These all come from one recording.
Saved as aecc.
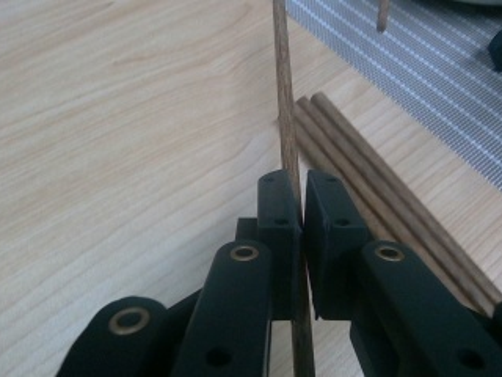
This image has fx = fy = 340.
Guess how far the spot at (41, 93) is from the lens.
Close to 7.8 inches.
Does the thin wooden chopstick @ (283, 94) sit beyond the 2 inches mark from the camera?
Yes.
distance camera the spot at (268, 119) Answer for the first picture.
The spot at (268, 119) sits about 7.2 inches away.
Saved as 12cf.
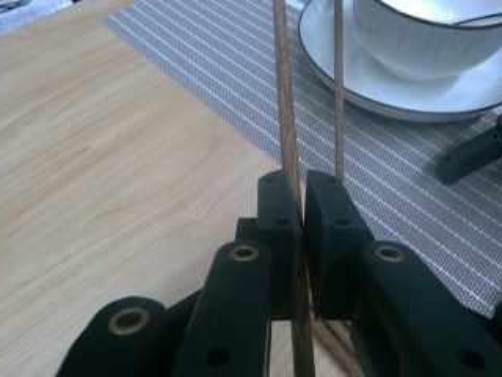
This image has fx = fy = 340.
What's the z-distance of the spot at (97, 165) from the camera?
Depth: 9.5 inches.
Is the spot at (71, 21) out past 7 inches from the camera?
Yes.
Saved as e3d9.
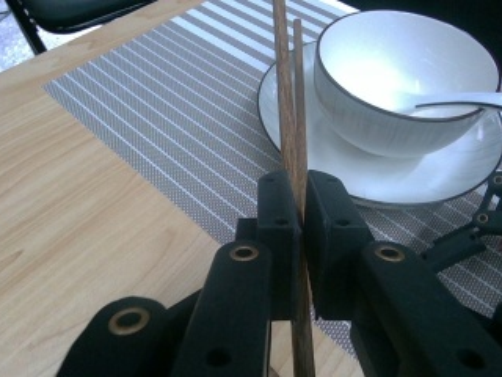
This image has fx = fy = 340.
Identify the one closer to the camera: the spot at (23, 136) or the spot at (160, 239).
It's the spot at (160, 239).
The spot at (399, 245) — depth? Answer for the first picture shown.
I'd say 2.9 inches.
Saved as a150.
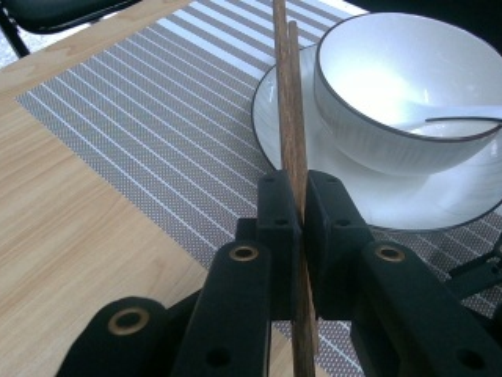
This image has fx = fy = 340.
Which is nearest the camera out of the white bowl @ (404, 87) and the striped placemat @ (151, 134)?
I'd say the white bowl.
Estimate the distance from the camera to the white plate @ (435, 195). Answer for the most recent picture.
It's 8.5 inches away.
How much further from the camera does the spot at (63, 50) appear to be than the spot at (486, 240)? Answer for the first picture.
My estimate is 2.7 inches.
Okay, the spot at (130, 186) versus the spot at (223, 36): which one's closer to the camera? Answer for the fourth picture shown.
The spot at (130, 186) is closest.
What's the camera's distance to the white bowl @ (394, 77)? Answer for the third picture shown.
I'd say 9.7 inches.
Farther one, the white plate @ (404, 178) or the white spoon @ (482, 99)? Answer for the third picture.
The white plate is farther.
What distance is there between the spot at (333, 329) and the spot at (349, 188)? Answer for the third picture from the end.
About 3.5 inches.
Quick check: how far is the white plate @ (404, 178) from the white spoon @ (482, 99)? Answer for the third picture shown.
It comes to 2.9 inches.
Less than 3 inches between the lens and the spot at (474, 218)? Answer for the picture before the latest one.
No.
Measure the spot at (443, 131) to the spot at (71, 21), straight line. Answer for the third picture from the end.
Looks like 14.1 inches.
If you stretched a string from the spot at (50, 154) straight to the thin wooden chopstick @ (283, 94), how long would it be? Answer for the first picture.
It's about 4.9 inches.
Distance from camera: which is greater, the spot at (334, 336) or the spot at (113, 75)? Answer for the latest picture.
The spot at (113, 75) is the farther one.
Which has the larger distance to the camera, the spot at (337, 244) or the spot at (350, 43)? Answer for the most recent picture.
the spot at (350, 43)
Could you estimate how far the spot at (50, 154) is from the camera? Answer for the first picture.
About 7.0 inches.
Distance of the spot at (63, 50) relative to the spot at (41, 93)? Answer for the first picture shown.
I get 1.4 inches.
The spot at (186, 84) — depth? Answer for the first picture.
It's roughly 7.8 inches from the lens.
